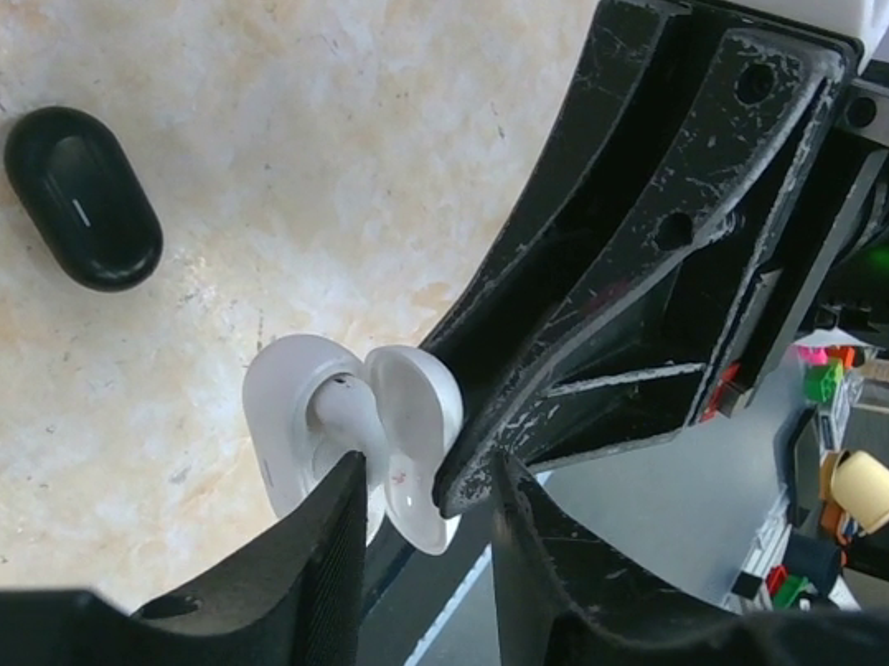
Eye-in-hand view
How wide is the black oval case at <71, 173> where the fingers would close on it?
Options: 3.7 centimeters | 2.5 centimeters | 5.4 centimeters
3.7 centimeters

